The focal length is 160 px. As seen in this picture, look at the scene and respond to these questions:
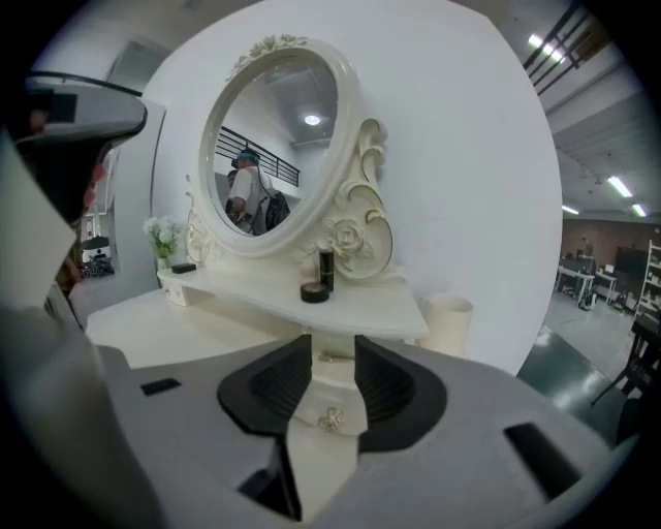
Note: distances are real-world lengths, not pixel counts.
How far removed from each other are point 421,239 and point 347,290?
19.2cm

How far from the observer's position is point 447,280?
0.979ft

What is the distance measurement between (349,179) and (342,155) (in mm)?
46

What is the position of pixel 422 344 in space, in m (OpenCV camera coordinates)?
(0.146, 0.139, 0.211)

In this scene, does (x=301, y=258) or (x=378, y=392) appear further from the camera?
(x=301, y=258)

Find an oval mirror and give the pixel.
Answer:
[273,144]

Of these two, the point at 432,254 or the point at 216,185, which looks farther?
the point at 216,185

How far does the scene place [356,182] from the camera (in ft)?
0.855

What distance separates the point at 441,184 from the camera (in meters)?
0.269

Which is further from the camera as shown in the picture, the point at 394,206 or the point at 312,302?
the point at 394,206

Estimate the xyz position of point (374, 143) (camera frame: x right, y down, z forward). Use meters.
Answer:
(0.078, -0.216, 0.247)

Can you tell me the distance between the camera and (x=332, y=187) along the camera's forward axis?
0.889ft

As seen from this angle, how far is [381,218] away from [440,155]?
20.5 centimetres

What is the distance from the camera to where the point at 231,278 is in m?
0.345

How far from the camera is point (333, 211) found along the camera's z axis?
0.291 m

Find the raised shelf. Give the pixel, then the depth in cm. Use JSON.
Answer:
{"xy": [383, 308], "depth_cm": 21.9}

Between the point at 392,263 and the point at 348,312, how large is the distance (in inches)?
5.18

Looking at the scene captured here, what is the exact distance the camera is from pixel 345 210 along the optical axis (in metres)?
0.286

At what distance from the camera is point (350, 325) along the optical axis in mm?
178
